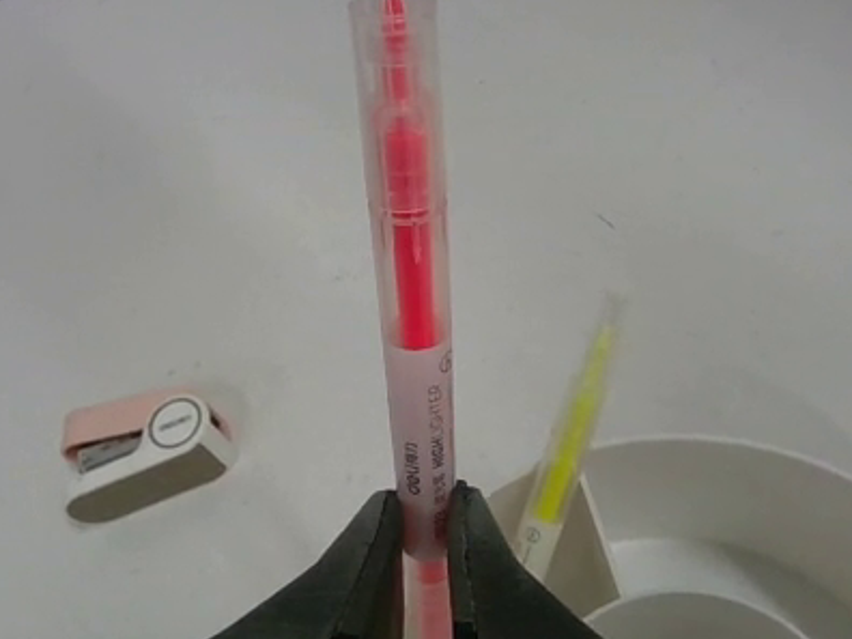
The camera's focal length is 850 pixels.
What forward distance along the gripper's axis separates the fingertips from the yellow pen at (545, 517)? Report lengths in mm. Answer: 24 mm.
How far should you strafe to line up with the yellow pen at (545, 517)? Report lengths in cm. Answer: Right 2.5 cm.
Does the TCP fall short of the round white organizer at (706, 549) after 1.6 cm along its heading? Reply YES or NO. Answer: YES.
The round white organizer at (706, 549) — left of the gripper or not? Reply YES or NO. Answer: NO.
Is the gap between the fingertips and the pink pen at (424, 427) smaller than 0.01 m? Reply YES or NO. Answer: NO.
